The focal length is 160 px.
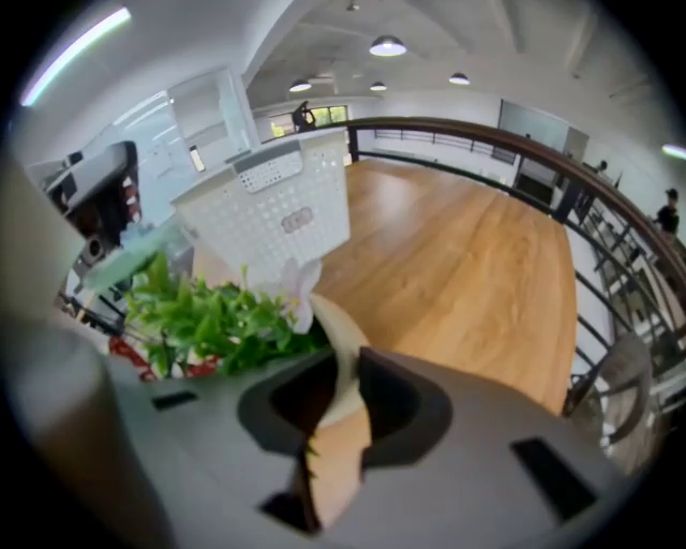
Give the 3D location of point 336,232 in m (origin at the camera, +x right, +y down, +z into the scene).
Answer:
(-0.021, -0.079, 0.327)

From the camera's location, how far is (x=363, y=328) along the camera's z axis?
9.04 inches

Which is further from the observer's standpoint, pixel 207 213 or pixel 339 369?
pixel 207 213

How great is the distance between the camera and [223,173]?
0.163 m

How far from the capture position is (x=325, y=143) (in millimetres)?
213

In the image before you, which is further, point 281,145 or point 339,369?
point 281,145

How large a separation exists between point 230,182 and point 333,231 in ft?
0.659

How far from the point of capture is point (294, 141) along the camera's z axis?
19.0 cm

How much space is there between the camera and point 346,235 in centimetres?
34.7

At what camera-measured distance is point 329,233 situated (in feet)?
1.053

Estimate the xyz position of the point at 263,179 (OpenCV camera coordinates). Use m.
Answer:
(-0.120, -0.131, 0.200)

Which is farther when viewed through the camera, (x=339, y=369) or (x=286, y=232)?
(x=286, y=232)

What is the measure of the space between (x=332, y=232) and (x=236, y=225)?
0.582 ft

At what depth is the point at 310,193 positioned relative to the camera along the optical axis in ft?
0.830

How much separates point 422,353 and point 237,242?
0.322 metres

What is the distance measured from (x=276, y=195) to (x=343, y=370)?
246mm

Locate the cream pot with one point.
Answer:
(334, 342)

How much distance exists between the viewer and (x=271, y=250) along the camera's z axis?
27.1 centimetres
